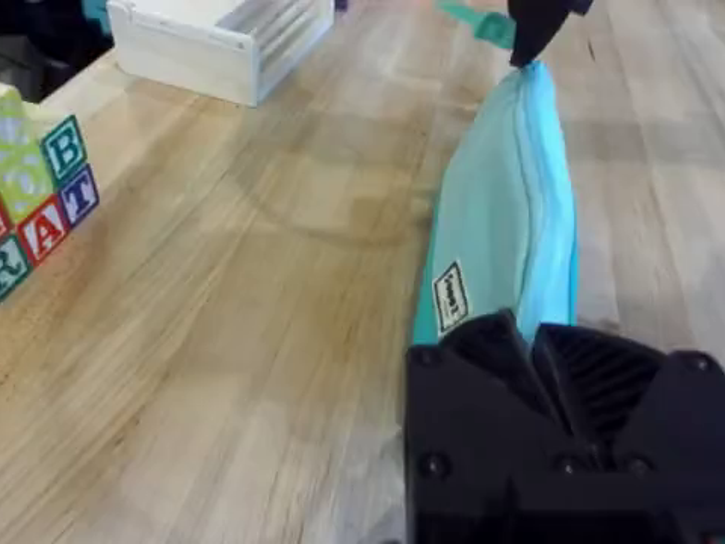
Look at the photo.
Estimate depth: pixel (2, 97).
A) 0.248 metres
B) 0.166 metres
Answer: A
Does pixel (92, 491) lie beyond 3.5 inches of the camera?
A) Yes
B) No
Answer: A
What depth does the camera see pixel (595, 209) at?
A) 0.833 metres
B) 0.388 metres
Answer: B
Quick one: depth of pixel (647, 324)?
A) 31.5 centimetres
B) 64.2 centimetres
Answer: A
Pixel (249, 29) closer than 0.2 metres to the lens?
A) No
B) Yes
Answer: A
